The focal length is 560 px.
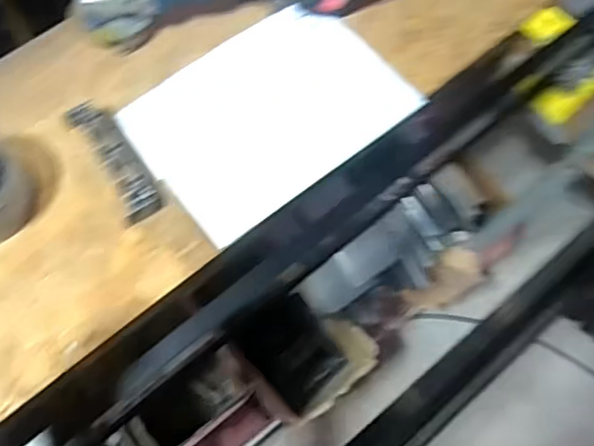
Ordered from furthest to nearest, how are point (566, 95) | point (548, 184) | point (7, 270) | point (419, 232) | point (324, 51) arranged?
point (548, 184) → point (419, 232) → point (566, 95) → point (324, 51) → point (7, 270)

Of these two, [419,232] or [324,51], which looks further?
[419,232]

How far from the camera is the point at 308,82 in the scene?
70.3cm

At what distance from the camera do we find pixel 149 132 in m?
0.651

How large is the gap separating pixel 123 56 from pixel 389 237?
2.025 ft

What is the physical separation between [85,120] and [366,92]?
33.6 centimetres

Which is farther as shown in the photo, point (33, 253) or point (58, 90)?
point (58, 90)

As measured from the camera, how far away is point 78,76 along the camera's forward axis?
0.655 metres

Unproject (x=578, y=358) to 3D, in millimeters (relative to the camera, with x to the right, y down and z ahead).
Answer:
(701, 343, 1596)

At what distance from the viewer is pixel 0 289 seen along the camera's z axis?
56.1 cm

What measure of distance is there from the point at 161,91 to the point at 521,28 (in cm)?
47.7

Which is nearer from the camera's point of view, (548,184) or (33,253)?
(33,253)

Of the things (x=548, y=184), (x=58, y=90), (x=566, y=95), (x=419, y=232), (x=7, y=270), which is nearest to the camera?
(x=7, y=270)

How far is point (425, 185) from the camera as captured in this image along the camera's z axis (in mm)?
1114

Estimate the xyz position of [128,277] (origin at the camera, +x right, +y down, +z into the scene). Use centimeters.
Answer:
(-18.2, 5.7, 58.3)

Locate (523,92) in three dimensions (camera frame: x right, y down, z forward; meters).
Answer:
(0.325, -0.196, 0.894)

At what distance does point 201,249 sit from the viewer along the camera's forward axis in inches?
23.69

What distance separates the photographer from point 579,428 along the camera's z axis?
1.571 metres

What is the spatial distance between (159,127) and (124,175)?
102 mm

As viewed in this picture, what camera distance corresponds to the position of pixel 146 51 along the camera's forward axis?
684 mm

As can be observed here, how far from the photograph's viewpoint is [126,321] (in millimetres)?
572

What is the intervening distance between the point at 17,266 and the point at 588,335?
1487 mm

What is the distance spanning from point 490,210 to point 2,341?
998mm
